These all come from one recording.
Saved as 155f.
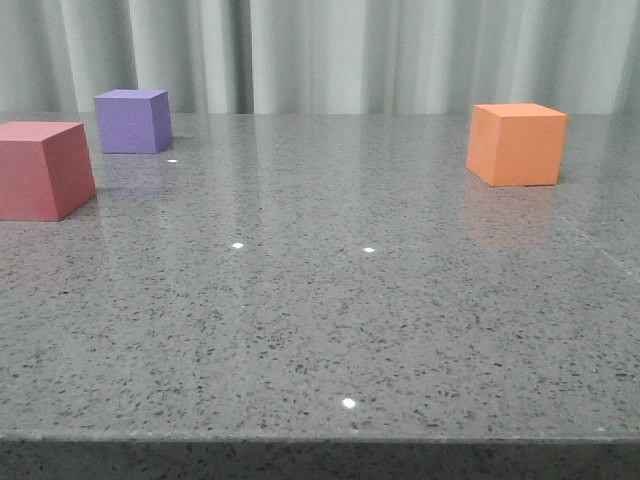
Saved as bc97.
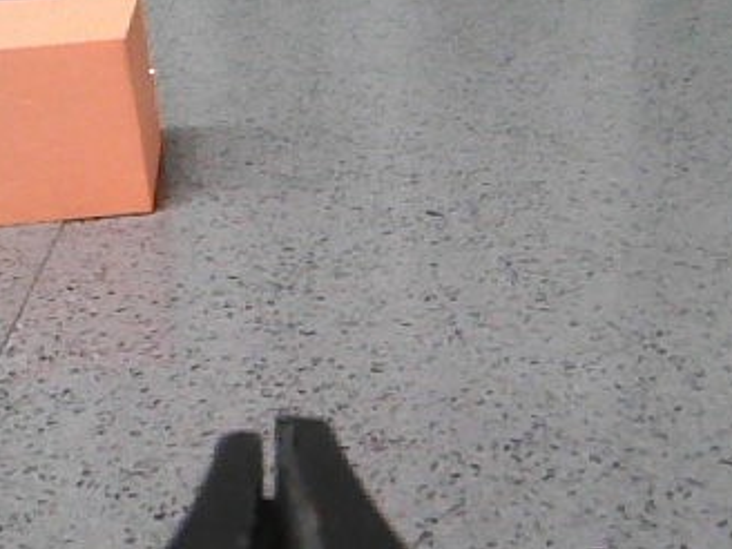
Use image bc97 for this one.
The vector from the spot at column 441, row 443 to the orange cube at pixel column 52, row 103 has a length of 17.4 cm.
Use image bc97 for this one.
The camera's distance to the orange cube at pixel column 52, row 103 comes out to 34.6 cm.
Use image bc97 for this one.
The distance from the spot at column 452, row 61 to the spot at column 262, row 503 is 40.6 cm.
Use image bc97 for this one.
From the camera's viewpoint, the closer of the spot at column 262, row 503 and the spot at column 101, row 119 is the spot at column 262, row 503.
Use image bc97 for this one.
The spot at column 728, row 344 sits 28.9 cm from the camera.
